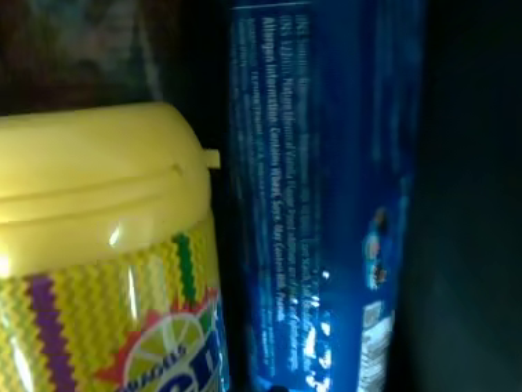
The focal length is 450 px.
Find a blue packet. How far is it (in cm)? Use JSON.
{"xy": [326, 54], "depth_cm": 8.6}
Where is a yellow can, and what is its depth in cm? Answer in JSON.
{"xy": [37, 225], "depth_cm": 6.5}
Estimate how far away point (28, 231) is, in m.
0.065
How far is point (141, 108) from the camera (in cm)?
7.9
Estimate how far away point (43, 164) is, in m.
0.065
